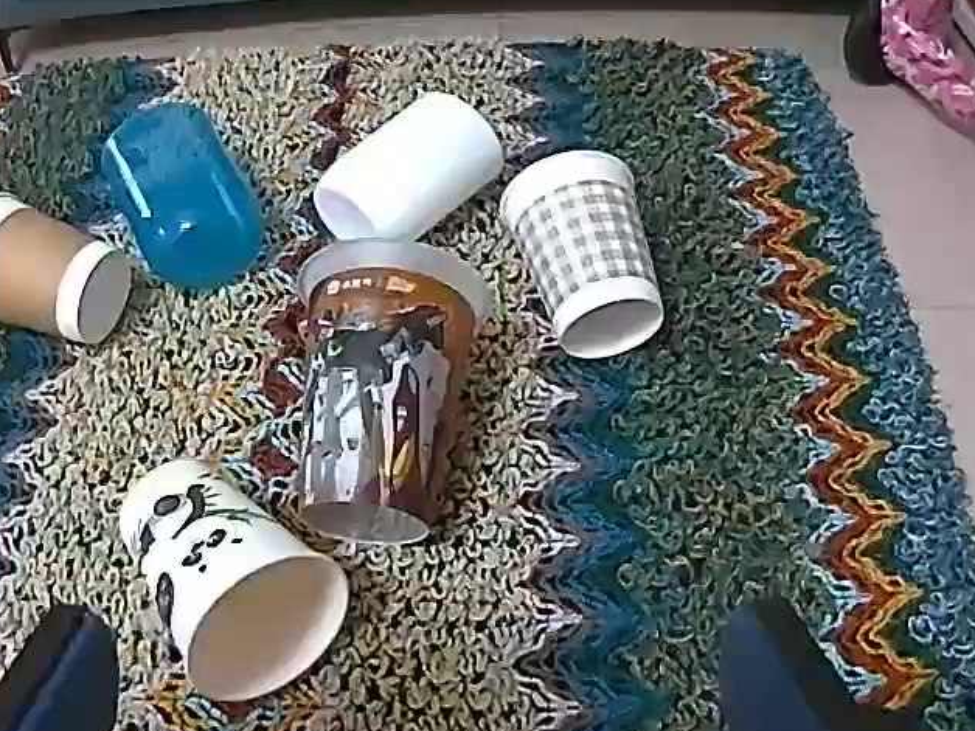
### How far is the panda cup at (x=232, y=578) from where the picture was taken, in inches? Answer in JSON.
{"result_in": 12.8}

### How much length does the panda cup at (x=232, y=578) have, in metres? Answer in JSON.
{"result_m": 0.100}

